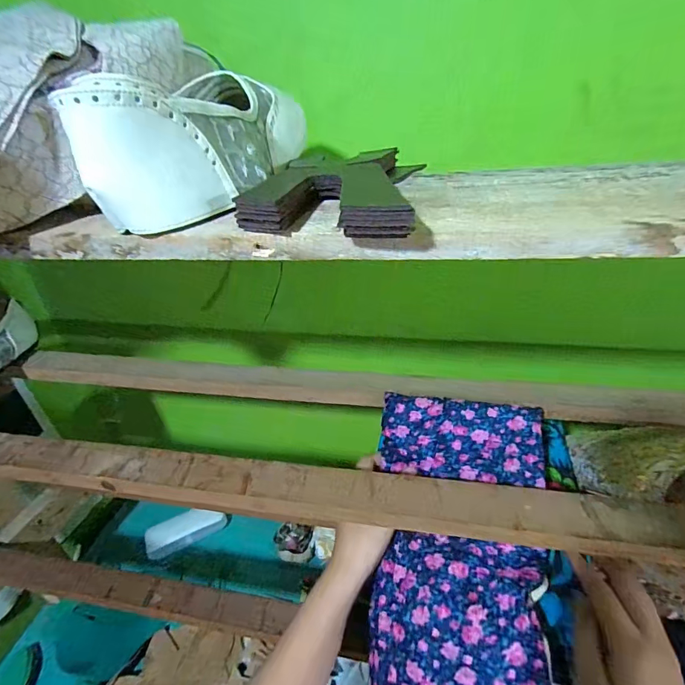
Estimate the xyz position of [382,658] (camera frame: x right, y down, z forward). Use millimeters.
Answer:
(31, 247, 323)

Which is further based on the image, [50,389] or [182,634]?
[50,389]

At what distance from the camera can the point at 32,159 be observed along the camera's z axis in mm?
250

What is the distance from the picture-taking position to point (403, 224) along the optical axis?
194mm

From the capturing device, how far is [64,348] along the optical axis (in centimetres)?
80.0

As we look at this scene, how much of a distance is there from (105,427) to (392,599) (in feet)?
2.55

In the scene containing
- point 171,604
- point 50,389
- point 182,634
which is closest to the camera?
point 171,604

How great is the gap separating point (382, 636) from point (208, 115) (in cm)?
39.9

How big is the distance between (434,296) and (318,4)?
0.55 m

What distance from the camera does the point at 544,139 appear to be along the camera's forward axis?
0.47 metres

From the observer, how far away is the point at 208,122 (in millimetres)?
251

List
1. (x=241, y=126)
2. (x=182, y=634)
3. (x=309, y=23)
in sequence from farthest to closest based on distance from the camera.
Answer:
(x=182, y=634) → (x=309, y=23) → (x=241, y=126)

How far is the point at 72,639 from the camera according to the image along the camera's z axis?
0.69 m

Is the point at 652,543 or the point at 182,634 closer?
the point at 652,543

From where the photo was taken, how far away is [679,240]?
7.57 inches

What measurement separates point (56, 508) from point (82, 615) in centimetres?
19.8

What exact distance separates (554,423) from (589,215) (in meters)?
0.34

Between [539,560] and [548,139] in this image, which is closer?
[539,560]

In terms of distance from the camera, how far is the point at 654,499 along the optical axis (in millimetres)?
322

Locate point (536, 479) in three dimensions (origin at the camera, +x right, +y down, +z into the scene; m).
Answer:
(0.170, 0.120, 0.362)

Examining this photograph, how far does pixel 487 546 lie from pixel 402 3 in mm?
540

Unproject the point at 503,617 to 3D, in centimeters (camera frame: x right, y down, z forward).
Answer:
(11.5, 19.6, 29.5)

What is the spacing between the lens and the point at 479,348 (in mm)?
881
